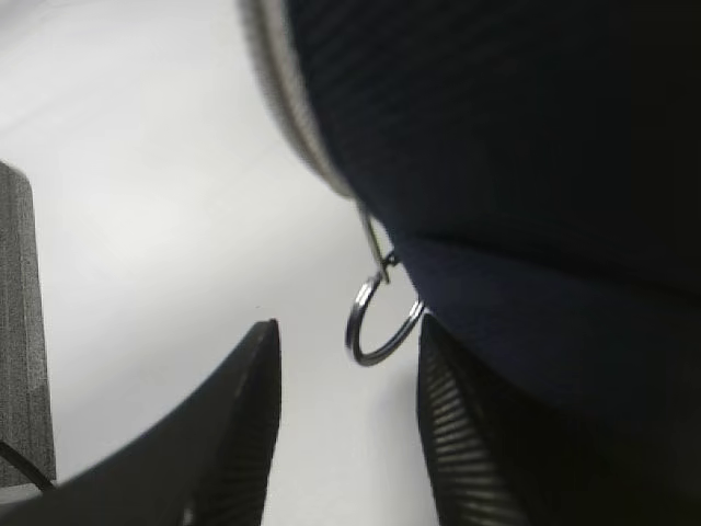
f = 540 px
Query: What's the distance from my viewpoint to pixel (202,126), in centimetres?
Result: It's 27.3 centimetres away.
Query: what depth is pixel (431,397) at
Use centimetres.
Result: It's 10.2 centimetres away.
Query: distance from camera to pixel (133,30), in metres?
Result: Looks like 0.346 metres.
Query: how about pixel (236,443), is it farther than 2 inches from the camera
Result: yes
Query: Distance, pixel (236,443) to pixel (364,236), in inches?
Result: My estimate is 5.3 inches.
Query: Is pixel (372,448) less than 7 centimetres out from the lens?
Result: no
